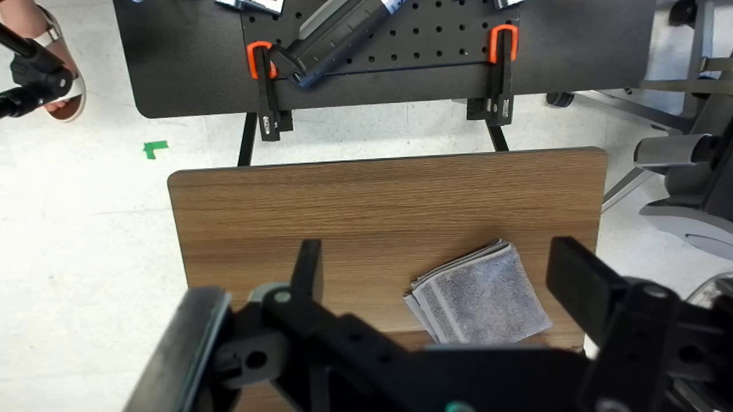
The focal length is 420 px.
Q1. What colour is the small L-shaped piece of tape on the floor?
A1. Green

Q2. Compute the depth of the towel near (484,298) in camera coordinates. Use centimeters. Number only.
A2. 66.7

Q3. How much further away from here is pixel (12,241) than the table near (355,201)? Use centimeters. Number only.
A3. 74.9

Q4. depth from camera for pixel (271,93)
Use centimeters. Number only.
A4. 48.0

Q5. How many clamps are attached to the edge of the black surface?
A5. Two

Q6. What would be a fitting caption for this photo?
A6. A folded grey cloth lies on a wooden tabletop beside a black bench, seen from above past a robot gripper.

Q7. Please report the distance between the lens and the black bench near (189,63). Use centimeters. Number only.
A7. 50.0

